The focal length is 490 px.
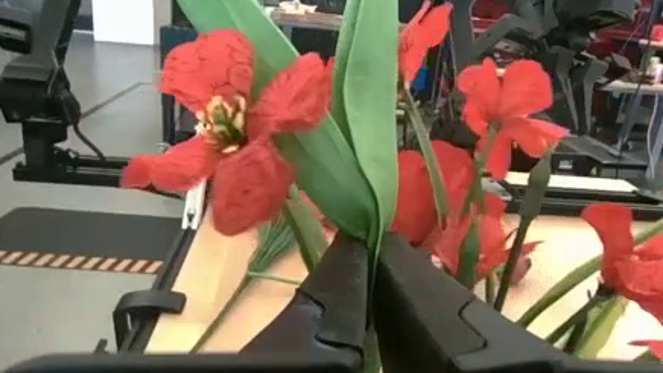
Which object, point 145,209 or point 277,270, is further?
point 145,209

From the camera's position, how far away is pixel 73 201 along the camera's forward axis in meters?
2.439

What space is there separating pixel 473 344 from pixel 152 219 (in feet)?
8.063

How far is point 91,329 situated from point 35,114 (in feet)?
3.882

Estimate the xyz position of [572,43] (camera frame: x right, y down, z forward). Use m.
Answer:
(0.237, -0.141, 0.478)

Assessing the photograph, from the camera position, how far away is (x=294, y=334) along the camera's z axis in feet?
0.204

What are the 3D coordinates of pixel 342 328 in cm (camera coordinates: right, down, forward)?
(0.1, 1.8, 6.4)

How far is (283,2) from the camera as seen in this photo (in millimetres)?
2918

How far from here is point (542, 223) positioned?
0.725m

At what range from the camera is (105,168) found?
0.717 m

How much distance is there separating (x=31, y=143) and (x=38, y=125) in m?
0.030

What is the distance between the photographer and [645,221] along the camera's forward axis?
30.03 inches

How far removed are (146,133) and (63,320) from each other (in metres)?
2.045

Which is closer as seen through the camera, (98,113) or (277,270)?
(277,270)

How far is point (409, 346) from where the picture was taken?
0.245 ft

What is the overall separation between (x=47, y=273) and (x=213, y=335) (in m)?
1.757

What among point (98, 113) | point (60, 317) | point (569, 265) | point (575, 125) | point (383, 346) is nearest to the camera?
point (383, 346)

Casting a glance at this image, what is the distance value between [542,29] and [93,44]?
5.832 m

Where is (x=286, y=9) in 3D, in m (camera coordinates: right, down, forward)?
(-0.254, -0.996, 2.723)

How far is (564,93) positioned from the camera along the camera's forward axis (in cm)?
47.9

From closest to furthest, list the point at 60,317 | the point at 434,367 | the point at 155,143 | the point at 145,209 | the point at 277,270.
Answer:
the point at 434,367 → the point at 277,270 → the point at 60,317 → the point at 145,209 → the point at 155,143

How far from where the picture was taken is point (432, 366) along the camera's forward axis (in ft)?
0.212

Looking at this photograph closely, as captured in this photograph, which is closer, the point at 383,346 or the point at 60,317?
the point at 383,346
